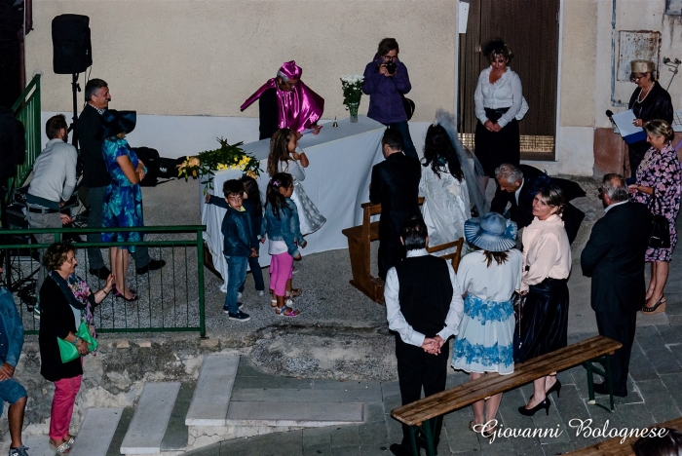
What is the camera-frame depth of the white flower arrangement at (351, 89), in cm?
1156.2
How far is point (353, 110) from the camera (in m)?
11.53
